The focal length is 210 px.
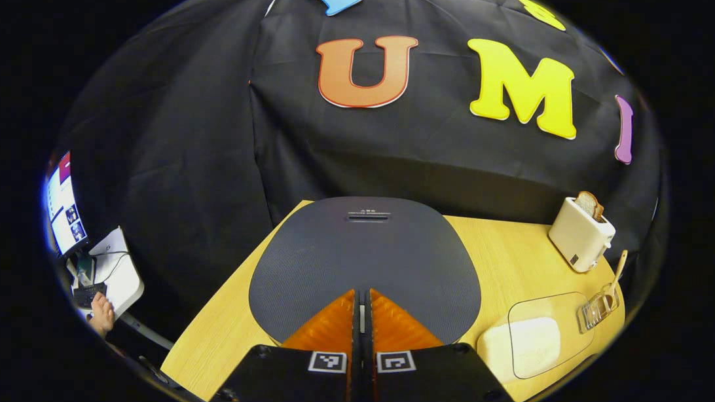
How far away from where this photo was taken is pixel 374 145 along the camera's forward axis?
0.555m

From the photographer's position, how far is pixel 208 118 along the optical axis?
1.691 ft

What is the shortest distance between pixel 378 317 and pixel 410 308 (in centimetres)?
4.1

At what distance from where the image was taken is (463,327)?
111mm

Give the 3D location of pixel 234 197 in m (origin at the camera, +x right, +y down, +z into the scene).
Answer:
(-0.459, -0.020, 0.681)

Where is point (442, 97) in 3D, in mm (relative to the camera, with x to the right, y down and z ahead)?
(216, -310, 446)

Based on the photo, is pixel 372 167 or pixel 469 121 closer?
pixel 469 121

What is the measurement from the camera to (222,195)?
0.644 meters

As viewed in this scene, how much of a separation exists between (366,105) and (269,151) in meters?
0.403

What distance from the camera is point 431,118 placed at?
481mm

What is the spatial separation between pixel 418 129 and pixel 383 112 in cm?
11.0

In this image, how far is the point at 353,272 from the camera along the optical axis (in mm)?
167

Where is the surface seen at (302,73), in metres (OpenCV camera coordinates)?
(-0.183, -0.476, 0.541)

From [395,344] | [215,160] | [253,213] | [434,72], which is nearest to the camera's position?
[395,344]

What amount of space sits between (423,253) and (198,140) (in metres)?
0.742

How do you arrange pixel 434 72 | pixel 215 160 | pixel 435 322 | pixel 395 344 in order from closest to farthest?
pixel 395 344, pixel 435 322, pixel 434 72, pixel 215 160

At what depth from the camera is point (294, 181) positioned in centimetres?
73.7

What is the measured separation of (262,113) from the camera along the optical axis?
634 millimetres

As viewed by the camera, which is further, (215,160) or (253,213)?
(253,213)

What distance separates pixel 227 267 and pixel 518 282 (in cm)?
98.9

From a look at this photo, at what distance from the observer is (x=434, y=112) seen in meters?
0.471

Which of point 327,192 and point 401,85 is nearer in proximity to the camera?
point 401,85

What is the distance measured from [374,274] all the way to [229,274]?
0.845m
